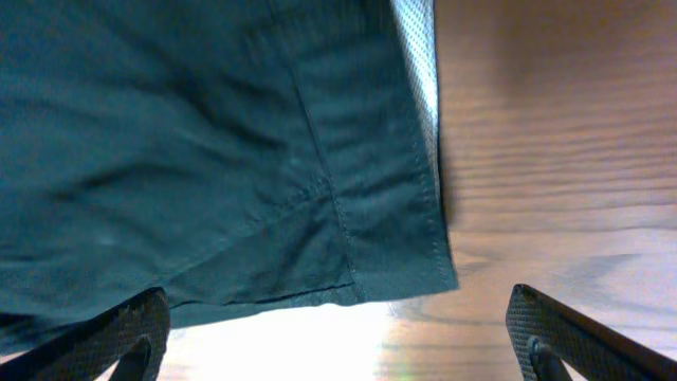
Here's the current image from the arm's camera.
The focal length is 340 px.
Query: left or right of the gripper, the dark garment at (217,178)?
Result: Left for the dark garment at (217,178).
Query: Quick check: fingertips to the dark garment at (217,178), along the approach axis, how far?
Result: 7.4 centimetres.
